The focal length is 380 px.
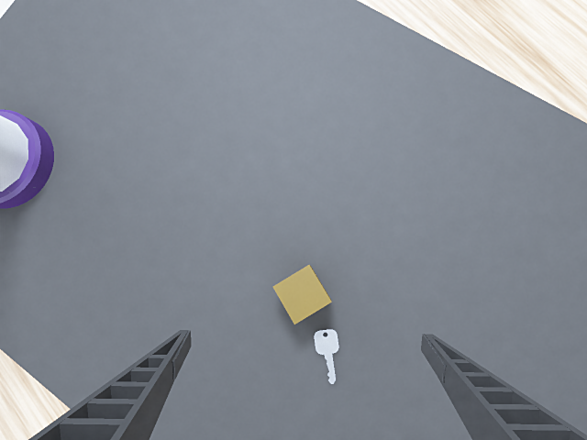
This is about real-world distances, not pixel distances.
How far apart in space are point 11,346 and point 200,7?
0.355 m

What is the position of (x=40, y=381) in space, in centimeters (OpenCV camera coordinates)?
(-21.6, 13.9, 32.6)

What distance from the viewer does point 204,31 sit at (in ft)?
1.199

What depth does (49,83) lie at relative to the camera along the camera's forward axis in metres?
0.371

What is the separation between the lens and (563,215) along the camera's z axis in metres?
0.311

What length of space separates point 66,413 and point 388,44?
354mm

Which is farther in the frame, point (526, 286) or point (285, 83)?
point (285, 83)

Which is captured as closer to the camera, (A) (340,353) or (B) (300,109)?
(A) (340,353)

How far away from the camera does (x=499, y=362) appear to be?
0.298m

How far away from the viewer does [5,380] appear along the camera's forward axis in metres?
0.331

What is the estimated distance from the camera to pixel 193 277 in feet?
1.080

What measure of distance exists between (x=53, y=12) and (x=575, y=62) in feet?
1.622

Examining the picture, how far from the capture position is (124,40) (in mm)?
371

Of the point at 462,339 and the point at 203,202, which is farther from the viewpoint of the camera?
the point at 203,202

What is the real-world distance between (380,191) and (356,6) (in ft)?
0.582

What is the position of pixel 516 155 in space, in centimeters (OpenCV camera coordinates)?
(18.8, -5.5, 32.1)

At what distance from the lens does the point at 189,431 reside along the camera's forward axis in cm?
30.9
